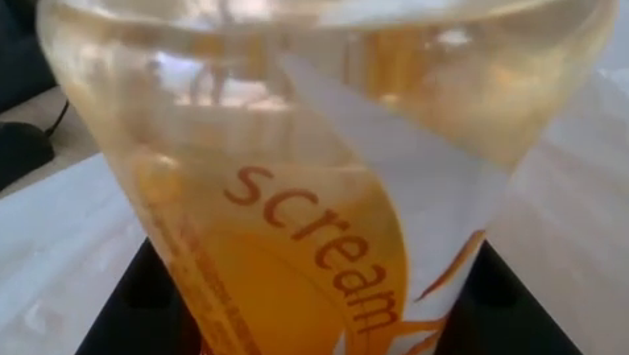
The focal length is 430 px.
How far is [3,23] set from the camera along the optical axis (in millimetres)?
378

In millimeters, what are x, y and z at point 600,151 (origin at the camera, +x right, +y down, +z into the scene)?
(159, -14, 255)

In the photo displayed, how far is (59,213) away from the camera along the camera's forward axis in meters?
0.23

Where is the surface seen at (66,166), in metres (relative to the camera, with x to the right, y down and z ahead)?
(-0.155, -0.007, 0.256)

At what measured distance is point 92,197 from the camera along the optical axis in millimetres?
236

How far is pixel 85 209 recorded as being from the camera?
0.754 feet

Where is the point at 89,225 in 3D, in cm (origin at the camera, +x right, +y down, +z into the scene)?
(-12.1, 2.6, 22.1)

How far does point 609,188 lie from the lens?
0.25 meters

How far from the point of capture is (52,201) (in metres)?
0.23

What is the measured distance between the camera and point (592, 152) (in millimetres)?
255

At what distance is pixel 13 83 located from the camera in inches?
12.37

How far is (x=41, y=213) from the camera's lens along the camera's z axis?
0.23 m
